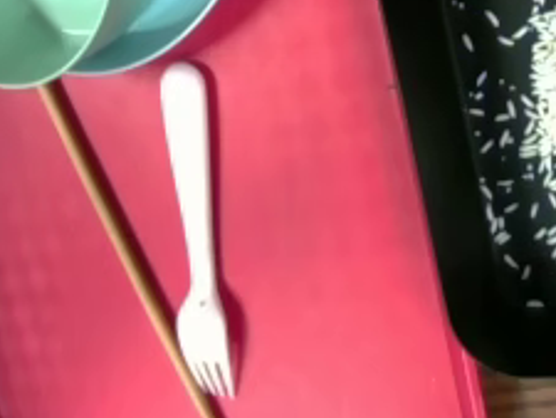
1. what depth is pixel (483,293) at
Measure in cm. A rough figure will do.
about 30 cm
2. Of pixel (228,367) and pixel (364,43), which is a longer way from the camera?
pixel (228,367)
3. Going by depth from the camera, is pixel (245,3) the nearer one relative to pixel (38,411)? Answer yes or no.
yes
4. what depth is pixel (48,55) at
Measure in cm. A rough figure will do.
about 36 cm
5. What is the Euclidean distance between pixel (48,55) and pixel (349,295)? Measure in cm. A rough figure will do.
about 17 cm
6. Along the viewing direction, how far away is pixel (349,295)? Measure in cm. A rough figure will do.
about 35 cm
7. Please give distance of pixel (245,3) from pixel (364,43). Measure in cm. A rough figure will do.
about 6 cm
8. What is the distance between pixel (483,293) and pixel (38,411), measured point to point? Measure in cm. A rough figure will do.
about 27 cm
